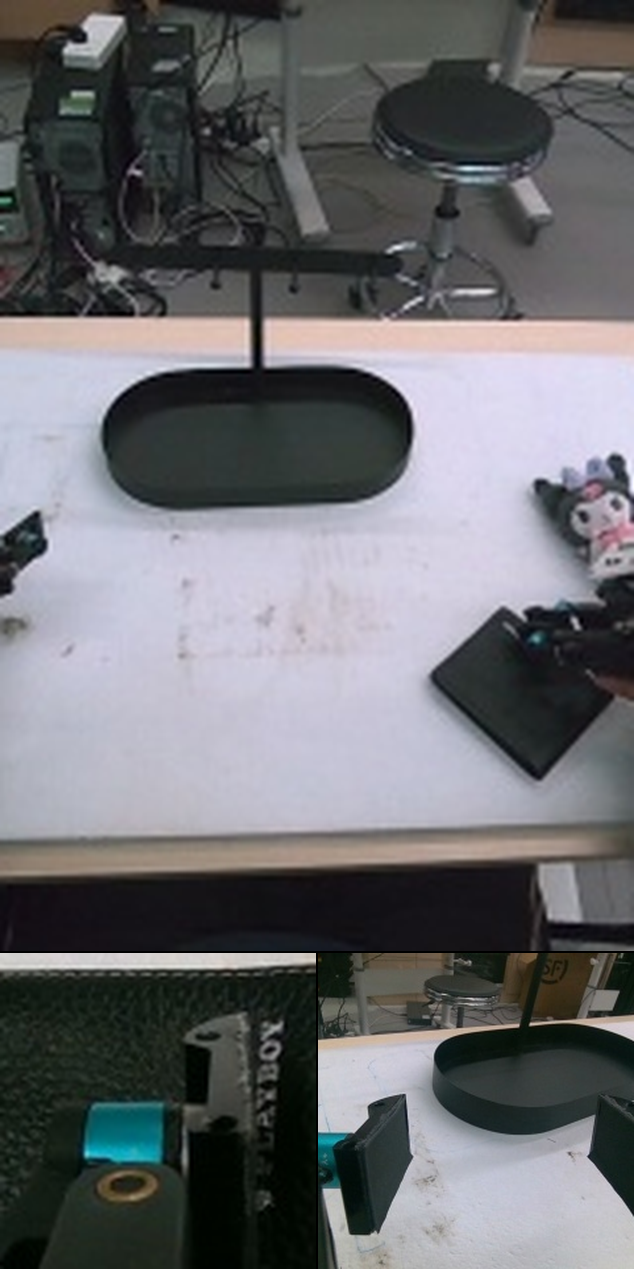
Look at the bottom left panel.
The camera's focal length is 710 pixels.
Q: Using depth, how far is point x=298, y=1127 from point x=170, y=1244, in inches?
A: 1.6
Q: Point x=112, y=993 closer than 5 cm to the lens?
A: no
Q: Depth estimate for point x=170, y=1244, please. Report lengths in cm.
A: 6.6
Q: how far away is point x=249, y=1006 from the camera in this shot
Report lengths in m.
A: 0.111
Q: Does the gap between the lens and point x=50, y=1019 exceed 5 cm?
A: yes
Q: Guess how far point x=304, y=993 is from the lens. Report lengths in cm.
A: 10.9
